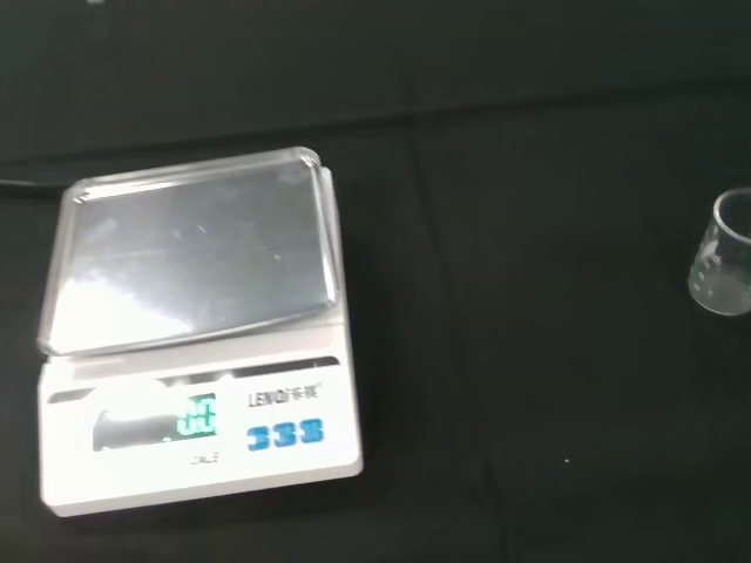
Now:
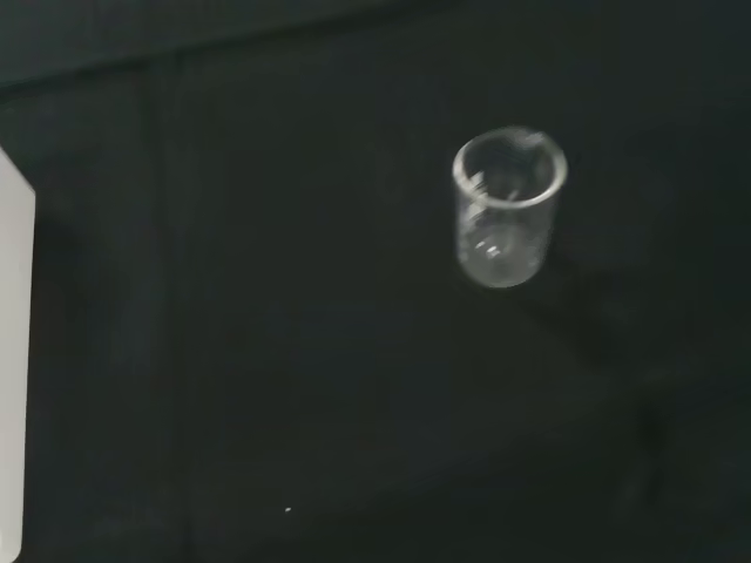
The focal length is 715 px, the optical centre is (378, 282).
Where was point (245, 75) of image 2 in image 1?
[493, 136]
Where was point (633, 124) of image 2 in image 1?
out of view
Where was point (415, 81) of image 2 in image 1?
[637, 151]
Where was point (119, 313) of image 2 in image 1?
[416, 308]
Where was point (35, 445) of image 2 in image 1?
[366, 397]
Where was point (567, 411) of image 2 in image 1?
out of view
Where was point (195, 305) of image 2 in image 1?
[476, 307]
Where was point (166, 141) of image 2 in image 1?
[435, 182]
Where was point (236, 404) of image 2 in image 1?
[519, 383]
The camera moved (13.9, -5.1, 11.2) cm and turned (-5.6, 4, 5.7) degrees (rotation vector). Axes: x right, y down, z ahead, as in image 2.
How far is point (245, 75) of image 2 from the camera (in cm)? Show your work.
Same point in image 1: (493, 136)
Lens distortion: small
Corrected for the turn = (493, 136) rotated by (5.6, -4, -5.7) degrees = (426, 55)
Disparity in x = 426 − 245 = 181 px
Pixels from centre = 426 − 378 = 48 px
Depth = (focal length × move right − pixels from centre × move ahead) / disparity = (715 × 13.9 − 48 × 11.2) / 181 = (9938.5 − 537.6) / 181 = 9400.9 / 181 = 51.9 cm
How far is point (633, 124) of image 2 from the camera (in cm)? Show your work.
Same point in image 1: out of view, so can't triangulate
Depth ≈ 47.4 cm
